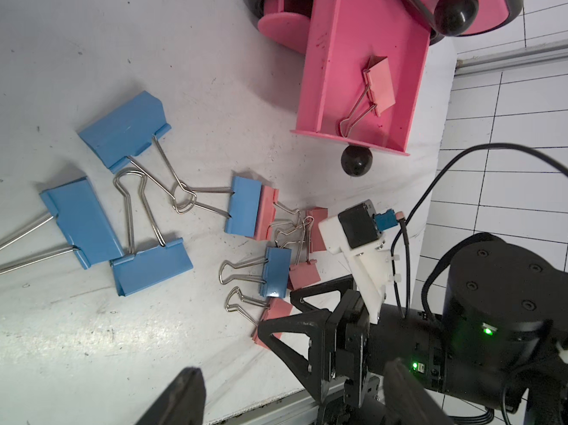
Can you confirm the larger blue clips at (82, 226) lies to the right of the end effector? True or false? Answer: False.
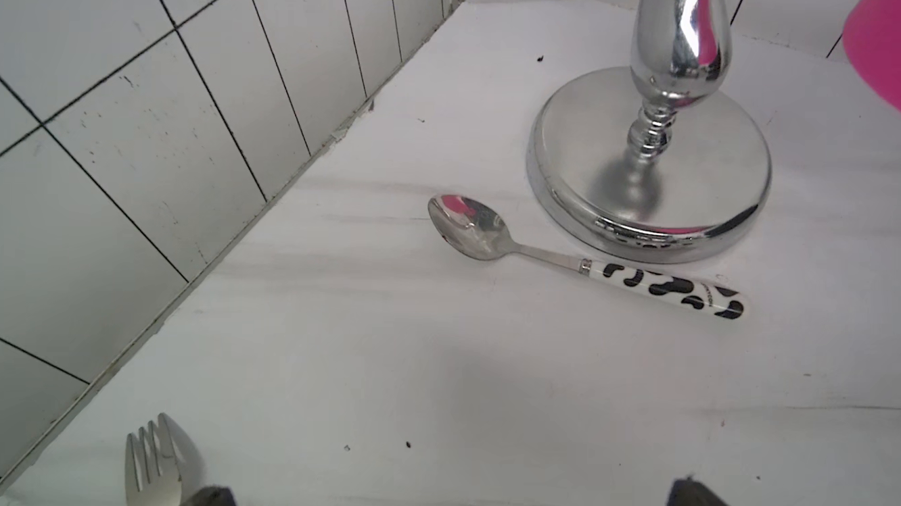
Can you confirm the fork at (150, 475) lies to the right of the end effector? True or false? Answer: False.
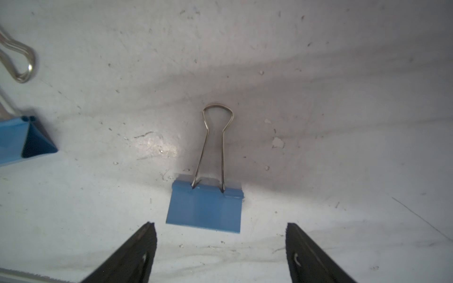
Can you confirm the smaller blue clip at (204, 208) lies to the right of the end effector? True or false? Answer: False.
